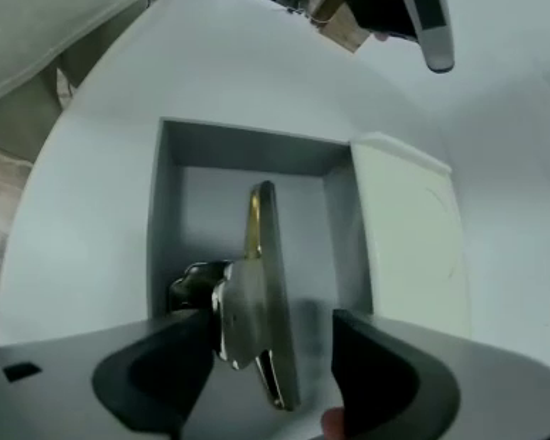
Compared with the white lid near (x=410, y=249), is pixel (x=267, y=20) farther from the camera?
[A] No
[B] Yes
B

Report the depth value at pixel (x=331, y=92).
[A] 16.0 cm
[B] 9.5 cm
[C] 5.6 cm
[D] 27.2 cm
D

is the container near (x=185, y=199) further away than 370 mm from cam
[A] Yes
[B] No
B

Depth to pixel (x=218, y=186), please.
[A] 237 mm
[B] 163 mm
B

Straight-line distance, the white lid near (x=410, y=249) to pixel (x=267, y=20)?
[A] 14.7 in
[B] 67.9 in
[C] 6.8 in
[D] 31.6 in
A

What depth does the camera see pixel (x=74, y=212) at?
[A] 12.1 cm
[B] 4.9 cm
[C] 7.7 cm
A

